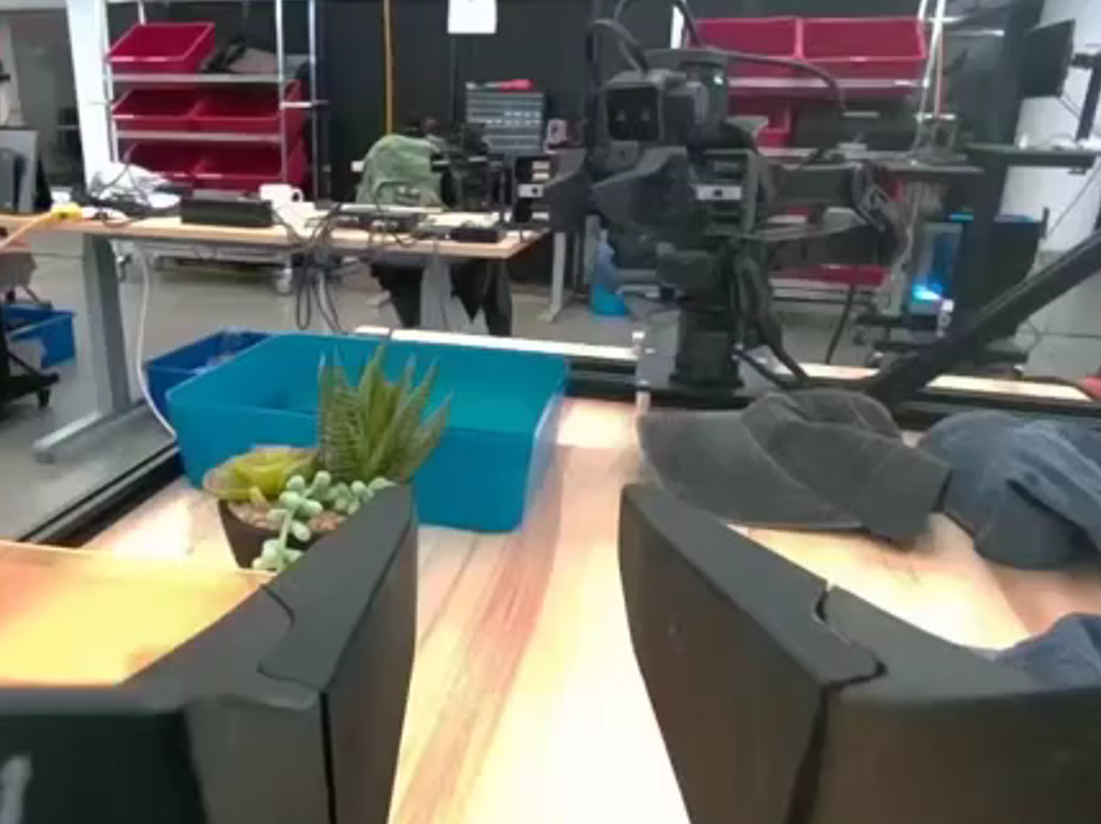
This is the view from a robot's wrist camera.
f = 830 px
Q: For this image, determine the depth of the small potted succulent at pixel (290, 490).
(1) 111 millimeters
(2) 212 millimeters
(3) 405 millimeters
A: (3) 405 millimeters
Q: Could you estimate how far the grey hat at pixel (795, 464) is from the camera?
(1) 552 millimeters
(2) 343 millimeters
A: (1) 552 millimeters
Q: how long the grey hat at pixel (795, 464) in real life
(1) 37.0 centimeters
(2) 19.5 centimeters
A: (2) 19.5 centimeters
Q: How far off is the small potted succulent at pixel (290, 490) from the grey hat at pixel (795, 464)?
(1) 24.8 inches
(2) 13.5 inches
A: (2) 13.5 inches
